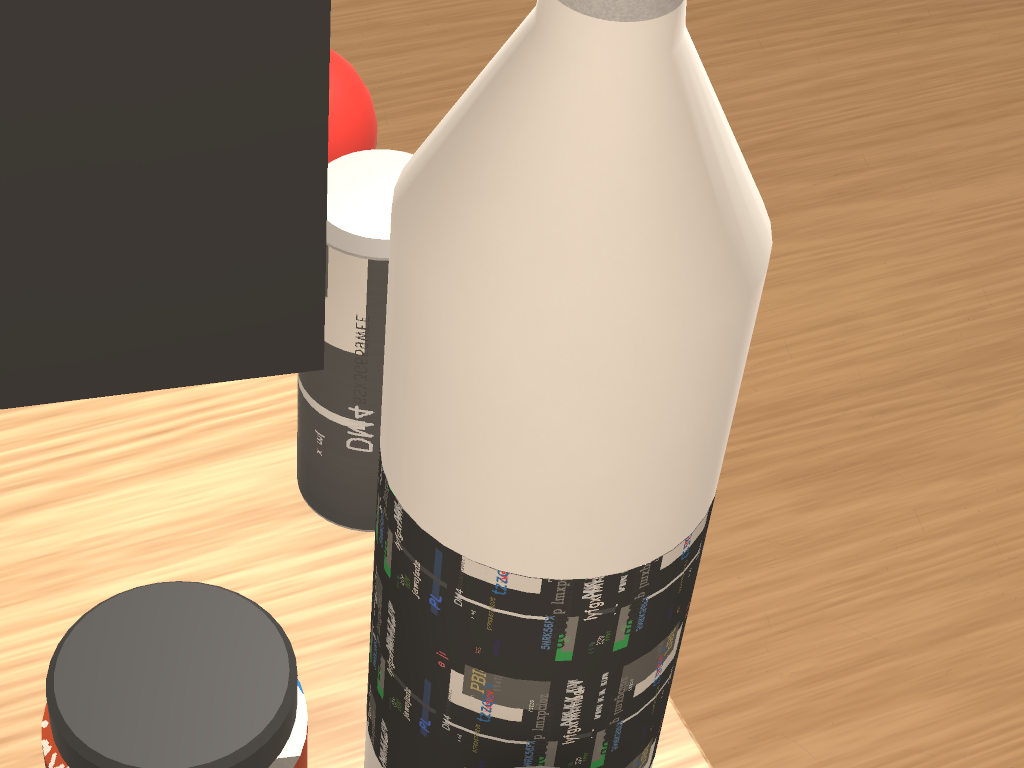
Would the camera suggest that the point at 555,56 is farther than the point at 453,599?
No

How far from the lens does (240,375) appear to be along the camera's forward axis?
0.57 m

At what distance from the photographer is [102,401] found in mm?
707

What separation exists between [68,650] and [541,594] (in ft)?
0.38

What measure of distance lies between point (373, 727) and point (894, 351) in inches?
46.54

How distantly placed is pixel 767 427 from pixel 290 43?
1134 millimetres

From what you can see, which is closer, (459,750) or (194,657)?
(194,657)

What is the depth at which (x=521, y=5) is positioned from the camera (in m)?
2.01

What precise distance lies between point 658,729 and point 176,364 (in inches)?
6.93

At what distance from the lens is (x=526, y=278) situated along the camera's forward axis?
405 millimetres

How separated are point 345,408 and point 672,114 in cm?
25.3

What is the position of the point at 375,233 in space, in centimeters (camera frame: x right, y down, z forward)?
(-4.2, -4.6, 58.1)

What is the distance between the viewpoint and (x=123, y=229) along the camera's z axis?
0.52 meters

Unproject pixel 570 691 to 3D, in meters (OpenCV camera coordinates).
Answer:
(0.015, 0.080, 0.493)

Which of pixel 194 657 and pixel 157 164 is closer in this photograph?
pixel 194 657

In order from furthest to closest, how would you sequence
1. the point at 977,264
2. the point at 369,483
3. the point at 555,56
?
1. the point at 977,264
2. the point at 369,483
3. the point at 555,56

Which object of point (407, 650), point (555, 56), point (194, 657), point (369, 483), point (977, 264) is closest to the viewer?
point (555, 56)

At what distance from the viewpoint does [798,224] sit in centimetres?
178.4

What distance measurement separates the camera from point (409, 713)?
0.52 m

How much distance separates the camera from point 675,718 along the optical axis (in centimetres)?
62.5

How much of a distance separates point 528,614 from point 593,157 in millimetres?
129

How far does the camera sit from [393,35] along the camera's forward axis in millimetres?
1952

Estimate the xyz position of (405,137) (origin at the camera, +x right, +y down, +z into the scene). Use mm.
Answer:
(-102, -237, 1830)
